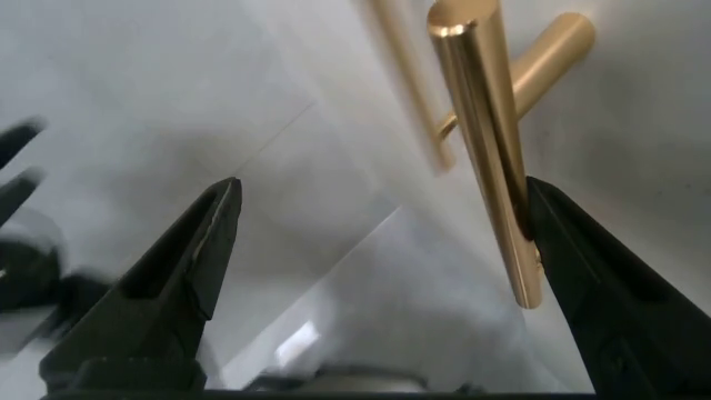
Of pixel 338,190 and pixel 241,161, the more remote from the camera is pixel 338,190.
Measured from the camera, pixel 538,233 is 10.6 centimeters away.
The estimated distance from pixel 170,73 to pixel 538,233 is 49.7 centimeters.
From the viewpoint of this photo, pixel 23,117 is 42.1 centimeters away.
